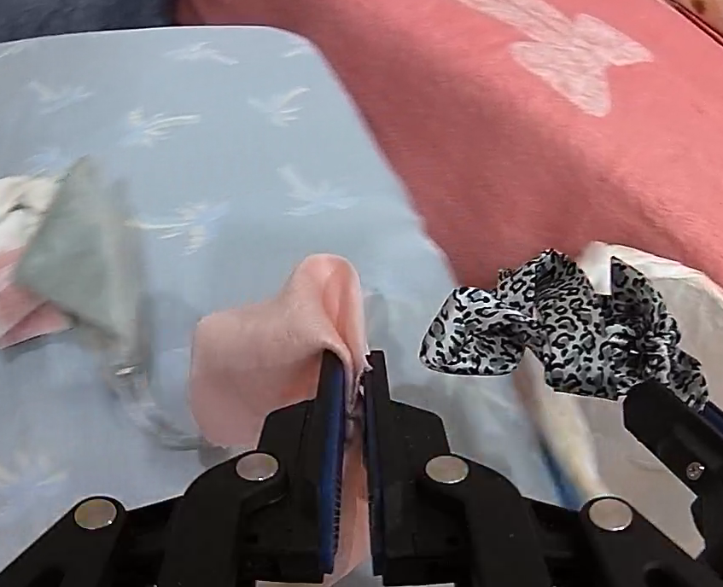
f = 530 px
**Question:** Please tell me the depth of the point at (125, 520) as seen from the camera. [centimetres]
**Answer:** 6.9 cm

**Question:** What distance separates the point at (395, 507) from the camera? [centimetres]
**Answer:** 7.8 cm

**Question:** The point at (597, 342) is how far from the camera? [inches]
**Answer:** 6.2 in

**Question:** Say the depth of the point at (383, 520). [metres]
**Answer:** 0.076 m

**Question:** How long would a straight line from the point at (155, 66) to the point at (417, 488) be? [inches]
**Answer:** 15.0 in

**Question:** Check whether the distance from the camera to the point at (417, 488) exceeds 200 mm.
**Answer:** no

